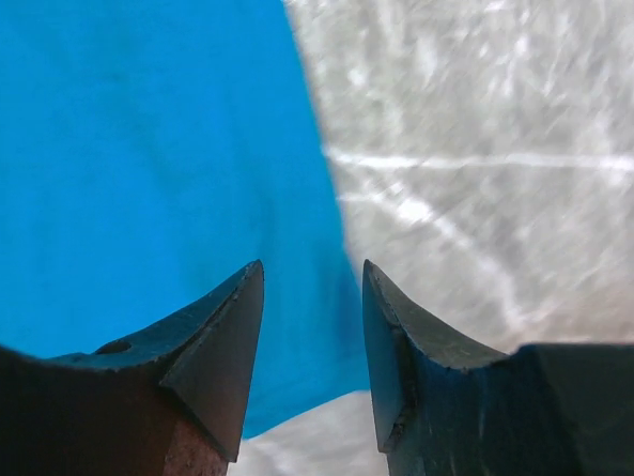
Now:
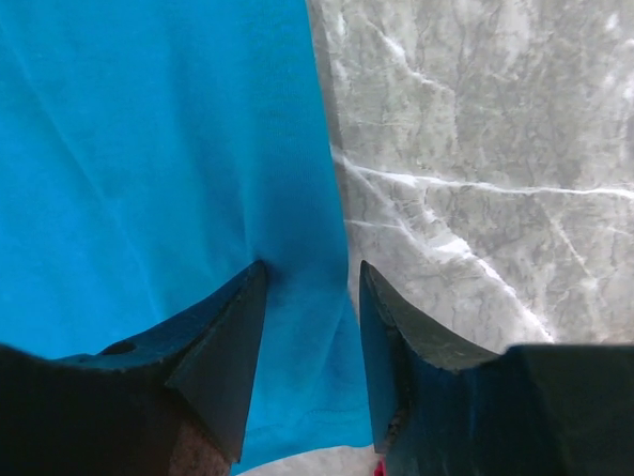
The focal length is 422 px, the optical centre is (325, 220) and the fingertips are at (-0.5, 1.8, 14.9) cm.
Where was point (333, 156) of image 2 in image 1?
[325, 150]
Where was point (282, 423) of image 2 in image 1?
[295, 380]
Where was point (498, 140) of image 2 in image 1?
[432, 131]
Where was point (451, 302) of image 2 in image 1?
[423, 257]
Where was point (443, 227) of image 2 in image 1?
[407, 195]
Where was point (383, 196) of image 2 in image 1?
[362, 176]
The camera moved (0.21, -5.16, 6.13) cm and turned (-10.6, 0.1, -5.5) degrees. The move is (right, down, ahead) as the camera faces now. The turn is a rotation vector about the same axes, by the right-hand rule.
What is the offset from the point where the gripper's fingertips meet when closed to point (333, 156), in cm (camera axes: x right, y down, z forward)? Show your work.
Same point in image 1: (325, 150)
Lens distortion: small
Corrected for the turn = (325, 150) rotated by (10.6, -0.1, 5.5) degrees = (335, 67)
Parallax in y = 67 - 156 = -89 px
Pixels from centre = 67 - 220 = -153 px
Depth = (focal length * move down - pixels from centre * move ahead) / parallax = (422 * (-5.16) - (-153) * 6.13) / (-89) = (-2177.52 - (-937.89)) / (-89) = -1239.63 / (-89) = 13.9 cm
Right of the camera = (x - centre x) * depth / focal length = (333 - 325) * 13.9 / 422 = 0.3 cm
Down from the camera = (y - centre y) * depth / focal length = (156 - 220) * 13.9 / 422 = -2.1 cm
Offset = (right, down, depth) - fingertips = (0.3, -2.1, 13.9) - (-0.5, 1.8, 14.9) = (0.8, -3.9, -1.0) cm
Would closing now pinch that exact spot? no
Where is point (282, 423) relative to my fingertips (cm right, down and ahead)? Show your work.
Same point in image 1: (295, 380)
Lens distortion: small
Corrected for the turn = (295, 380) rotated by (10.6, -0.1, 5.5) degrees = (285, 292)
Parallax in y = 292 - 423 = -131 px
Pixels from centre = 292 - 220 = 72 px
Depth = (focal length * move down - pixels from centre * move ahead) / parallax = (422 * (-5.16) - 72 * 6.13) / (-131) = (-2177.52 - 441.36) / (-131) = -2618.88 / (-131) = 20.0 cm
Right of the camera = (x - centre x) * depth / focal length = (282 - 325) * 20.0 / 422 = -2.0 cm
Down from the camera = (y - centre y) * depth / focal length = (423 - 220) * 20.0 / 422 = 9.6 cm
Offset = (right, down, depth) - fingertips = (-2.0, 9.6, 20.0) - (-0.5, 1.8, 14.9) = (-1.5, 7.8, 5.1) cm
Would closing now pinch that exact spot? no
